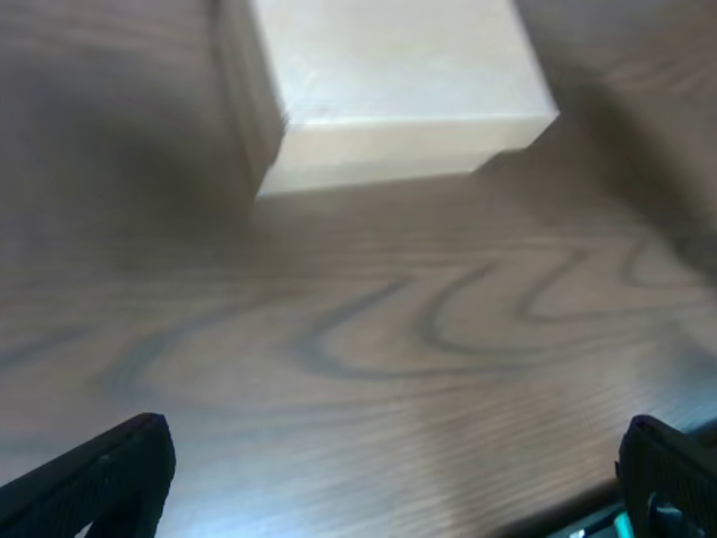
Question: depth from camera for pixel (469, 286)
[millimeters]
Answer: about 393 mm

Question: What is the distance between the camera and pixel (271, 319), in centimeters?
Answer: about 33.1 cm

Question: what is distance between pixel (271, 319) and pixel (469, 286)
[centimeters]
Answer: about 16.3 cm

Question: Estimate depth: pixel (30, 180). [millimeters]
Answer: about 302 mm

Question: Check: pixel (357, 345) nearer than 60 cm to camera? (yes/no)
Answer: yes

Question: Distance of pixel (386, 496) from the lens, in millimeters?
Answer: about 328 mm

